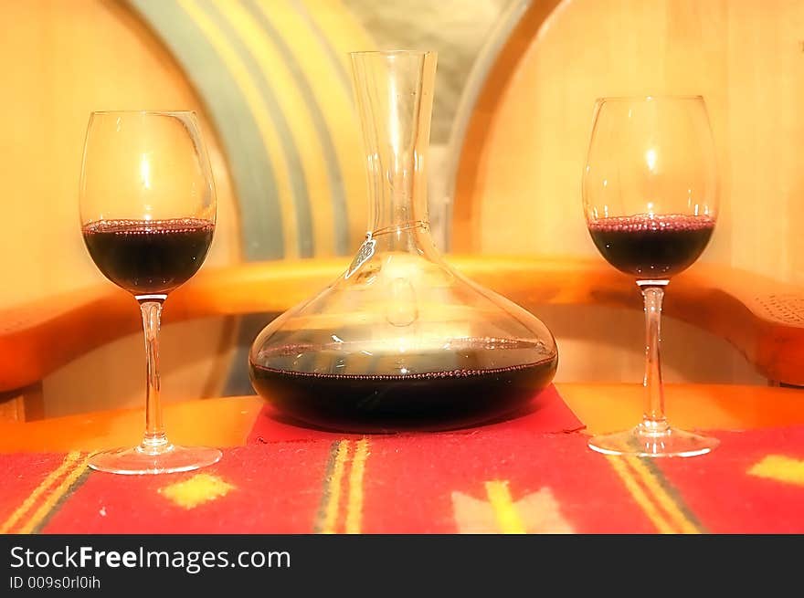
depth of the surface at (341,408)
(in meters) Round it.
1.04 m

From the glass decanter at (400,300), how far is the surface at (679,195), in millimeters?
195 mm

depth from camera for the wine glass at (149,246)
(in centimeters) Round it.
99 cm

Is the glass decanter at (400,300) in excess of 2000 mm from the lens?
no

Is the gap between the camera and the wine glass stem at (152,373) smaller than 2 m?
yes

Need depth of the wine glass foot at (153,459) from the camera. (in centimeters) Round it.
100 cm

